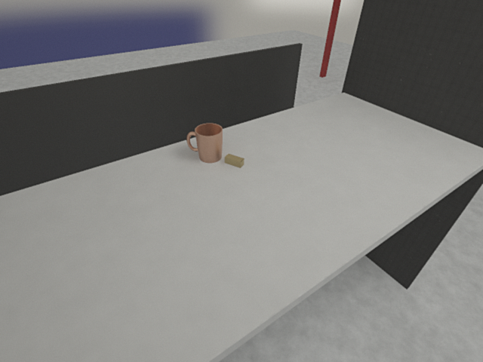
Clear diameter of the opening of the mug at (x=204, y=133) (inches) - 3 inches
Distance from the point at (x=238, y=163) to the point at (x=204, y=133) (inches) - 5 inches
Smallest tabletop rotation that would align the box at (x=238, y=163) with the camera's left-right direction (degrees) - 28 degrees
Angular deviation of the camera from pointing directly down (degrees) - 51 degrees
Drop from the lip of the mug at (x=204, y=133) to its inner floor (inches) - 3 inches
